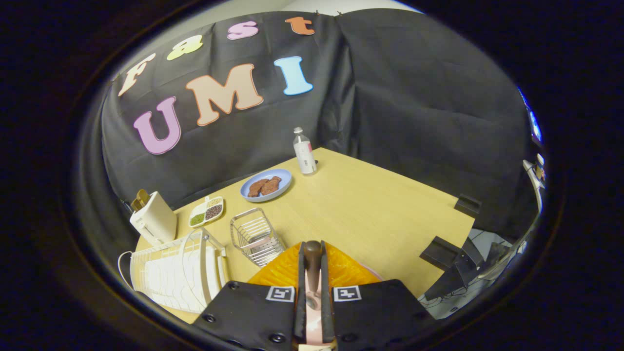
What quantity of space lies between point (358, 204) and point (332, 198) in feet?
0.275

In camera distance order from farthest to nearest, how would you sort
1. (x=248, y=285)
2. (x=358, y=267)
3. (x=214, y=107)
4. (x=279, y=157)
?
(x=279, y=157) → (x=214, y=107) → (x=358, y=267) → (x=248, y=285)

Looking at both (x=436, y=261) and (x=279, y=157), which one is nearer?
(x=436, y=261)

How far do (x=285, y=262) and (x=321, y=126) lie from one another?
3.391 ft

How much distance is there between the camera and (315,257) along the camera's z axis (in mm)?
109

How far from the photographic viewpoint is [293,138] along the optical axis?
95.0 cm

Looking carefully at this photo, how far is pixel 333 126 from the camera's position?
1045 mm

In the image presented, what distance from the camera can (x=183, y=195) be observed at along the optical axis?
0.740 metres

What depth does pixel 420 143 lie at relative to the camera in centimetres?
72.6

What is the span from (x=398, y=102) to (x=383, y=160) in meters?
0.473

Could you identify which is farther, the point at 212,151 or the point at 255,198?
the point at 212,151

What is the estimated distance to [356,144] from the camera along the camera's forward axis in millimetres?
1169

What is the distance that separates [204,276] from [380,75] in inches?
50.30

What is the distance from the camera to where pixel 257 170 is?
92.7 centimetres

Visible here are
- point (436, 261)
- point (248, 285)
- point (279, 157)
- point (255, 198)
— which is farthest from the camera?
point (279, 157)

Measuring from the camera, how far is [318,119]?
95.7 cm

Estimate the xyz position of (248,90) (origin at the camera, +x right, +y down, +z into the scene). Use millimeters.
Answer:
(-378, -605, 718)

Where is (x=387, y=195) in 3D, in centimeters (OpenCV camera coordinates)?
(20.9, 4.3, 42.7)

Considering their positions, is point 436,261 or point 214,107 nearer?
point 436,261

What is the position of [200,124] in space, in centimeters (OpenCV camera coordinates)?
(-62.9, -36.5, 66.2)

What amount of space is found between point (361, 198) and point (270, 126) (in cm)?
71.9

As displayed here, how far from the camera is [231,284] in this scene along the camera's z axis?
6.0 centimetres

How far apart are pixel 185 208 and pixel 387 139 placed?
1268 mm
